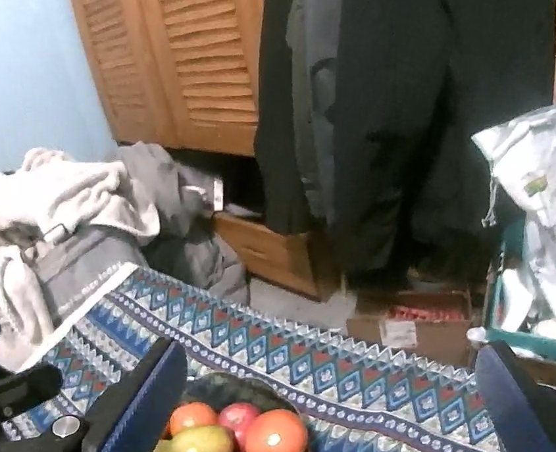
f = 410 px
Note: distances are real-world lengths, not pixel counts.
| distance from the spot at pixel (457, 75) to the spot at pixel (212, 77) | 542mm |
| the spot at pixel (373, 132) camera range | 560mm |
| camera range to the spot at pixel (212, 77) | 866mm |
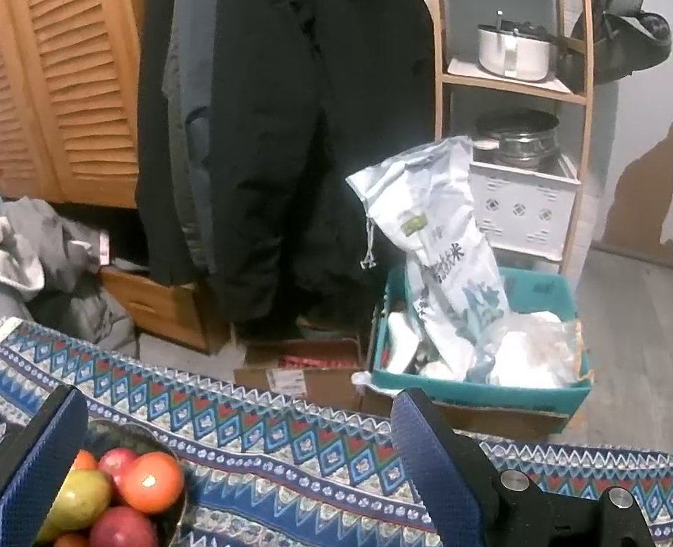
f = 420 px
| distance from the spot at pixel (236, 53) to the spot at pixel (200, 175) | 208mm |
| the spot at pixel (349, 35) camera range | 571mm |
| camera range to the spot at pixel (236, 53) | 539mm |
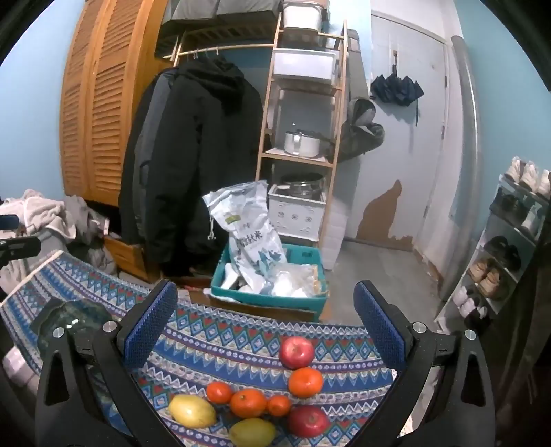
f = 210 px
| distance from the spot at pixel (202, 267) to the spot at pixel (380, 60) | 1825mm |
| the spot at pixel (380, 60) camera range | 1047mm |
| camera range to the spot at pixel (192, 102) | 595mm |
